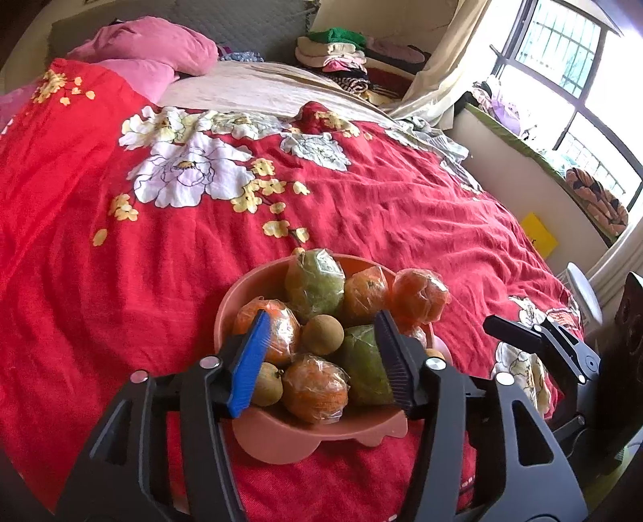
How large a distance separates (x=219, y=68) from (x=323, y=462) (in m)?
1.303

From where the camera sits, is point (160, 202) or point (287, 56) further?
point (287, 56)

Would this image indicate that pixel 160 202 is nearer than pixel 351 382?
No

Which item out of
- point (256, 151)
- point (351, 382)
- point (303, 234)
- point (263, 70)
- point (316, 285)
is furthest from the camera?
point (263, 70)

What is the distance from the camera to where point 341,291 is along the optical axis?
0.163m

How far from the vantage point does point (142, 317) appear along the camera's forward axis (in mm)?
119

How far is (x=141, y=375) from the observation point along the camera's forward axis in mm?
62

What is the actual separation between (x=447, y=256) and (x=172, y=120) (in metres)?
0.432

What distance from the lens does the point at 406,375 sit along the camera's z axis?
0.075 metres

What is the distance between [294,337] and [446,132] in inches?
77.11

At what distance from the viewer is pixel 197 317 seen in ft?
0.454

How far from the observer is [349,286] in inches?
6.77

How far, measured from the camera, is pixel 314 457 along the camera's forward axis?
106mm

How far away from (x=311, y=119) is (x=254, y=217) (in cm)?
28.8

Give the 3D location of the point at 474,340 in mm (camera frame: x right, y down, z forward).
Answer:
(138, 75, 182)

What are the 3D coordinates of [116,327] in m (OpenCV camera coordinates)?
(-0.123, 0.043, 0.107)

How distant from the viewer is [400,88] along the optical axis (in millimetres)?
1373

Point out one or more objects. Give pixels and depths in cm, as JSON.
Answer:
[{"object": "fruit bowl", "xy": [281, 436], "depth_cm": 10.0}, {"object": "red bedspread", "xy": [402, 225], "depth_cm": 27.0}]
